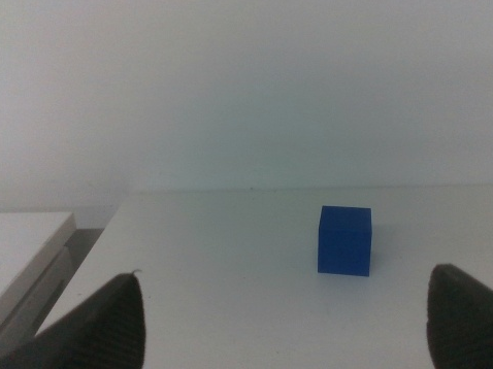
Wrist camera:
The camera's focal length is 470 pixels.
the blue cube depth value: 451 mm
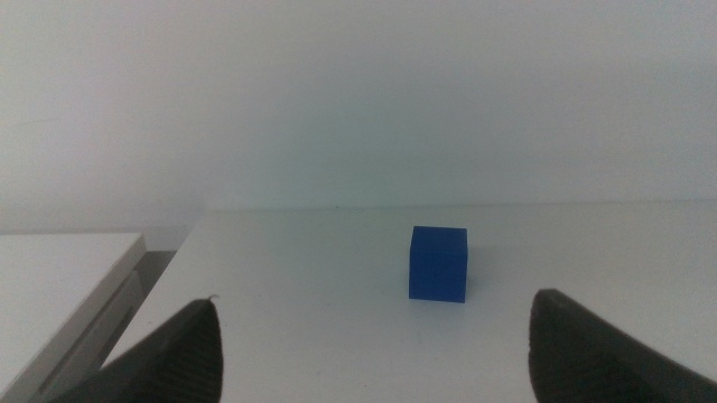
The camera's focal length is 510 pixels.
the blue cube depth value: 456 mm
